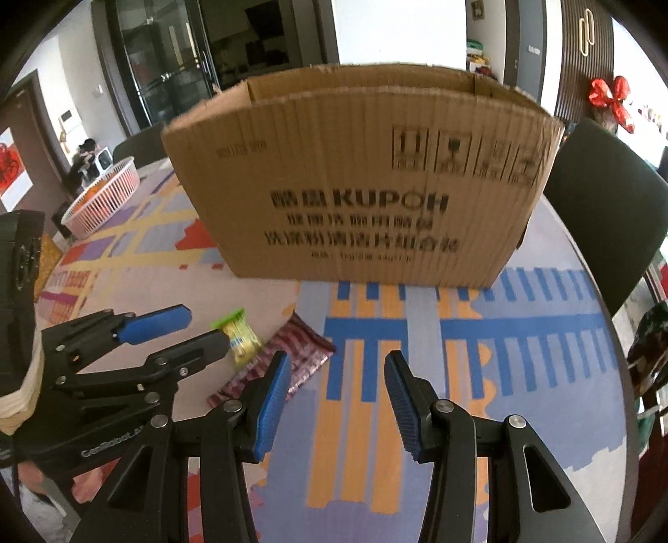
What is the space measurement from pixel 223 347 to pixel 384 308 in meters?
0.12

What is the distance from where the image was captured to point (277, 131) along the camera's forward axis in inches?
4.20

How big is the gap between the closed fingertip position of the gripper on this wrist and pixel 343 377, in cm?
4.5

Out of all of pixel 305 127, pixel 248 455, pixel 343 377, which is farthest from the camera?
pixel 343 377

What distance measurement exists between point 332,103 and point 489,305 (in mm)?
183

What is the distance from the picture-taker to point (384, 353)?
6.85 inches

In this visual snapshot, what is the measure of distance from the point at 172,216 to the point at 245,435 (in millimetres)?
376

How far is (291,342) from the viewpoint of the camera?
0.580 ft

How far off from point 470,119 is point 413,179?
1.78 inches

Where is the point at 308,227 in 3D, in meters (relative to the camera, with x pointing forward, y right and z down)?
(0.163, -0.019, -0.039)

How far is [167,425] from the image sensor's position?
0.197 ft

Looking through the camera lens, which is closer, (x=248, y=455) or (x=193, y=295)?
(x=248, y=455)

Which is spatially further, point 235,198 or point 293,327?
point 293,327

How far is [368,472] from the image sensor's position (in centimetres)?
12.7

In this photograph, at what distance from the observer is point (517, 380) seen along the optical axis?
14.5cm

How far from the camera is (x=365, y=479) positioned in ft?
0.41

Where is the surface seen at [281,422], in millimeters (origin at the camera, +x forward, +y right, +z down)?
(151, -37, 89)

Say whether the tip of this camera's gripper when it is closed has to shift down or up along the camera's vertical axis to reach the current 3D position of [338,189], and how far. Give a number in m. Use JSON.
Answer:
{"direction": "up", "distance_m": 0.091}

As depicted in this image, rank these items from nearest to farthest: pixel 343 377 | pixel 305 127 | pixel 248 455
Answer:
pixel 248 455 < pixel 305 127 < pixel 343 377

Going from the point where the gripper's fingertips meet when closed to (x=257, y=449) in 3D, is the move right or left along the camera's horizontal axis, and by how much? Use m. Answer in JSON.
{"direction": "left", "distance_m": 0.025}

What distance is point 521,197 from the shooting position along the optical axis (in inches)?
4.38

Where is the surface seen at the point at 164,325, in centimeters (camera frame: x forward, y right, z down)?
(15.4, -12.5, 2.7)

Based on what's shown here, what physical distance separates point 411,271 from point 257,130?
0.14 meters

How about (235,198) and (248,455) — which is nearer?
(248,455)

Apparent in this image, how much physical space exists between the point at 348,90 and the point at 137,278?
0.32m

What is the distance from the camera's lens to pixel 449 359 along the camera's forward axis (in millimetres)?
165

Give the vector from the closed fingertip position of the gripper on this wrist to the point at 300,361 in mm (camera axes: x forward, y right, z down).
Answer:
(39, -26, 13)
